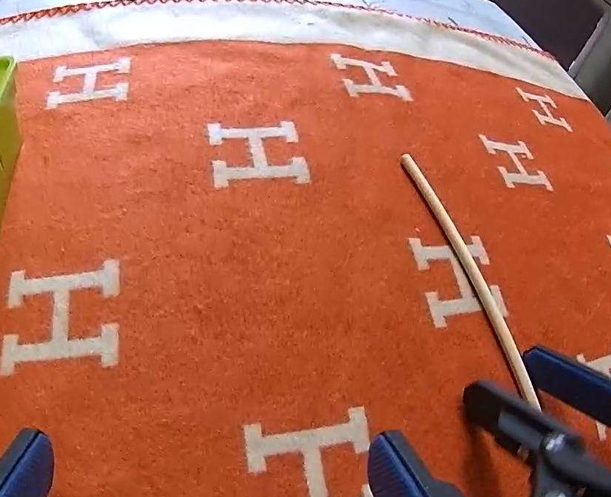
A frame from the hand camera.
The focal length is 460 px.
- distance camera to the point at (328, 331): 17.2 cm
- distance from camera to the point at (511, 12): 81.2 cm
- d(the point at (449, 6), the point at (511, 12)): 54.1 cm
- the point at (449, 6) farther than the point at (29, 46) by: 18.9 cm
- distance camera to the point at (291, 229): 19.6 cm
